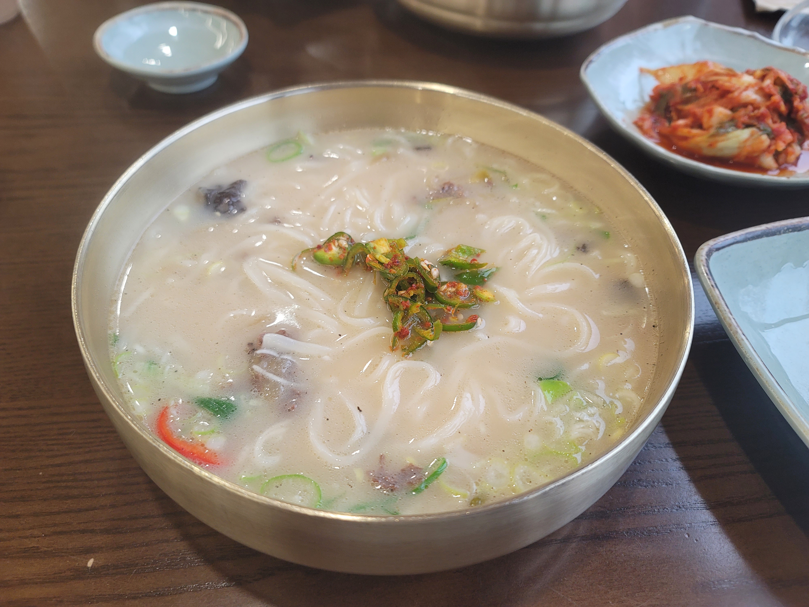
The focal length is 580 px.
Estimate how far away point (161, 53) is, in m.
0.372
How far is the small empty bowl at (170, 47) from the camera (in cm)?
38.6
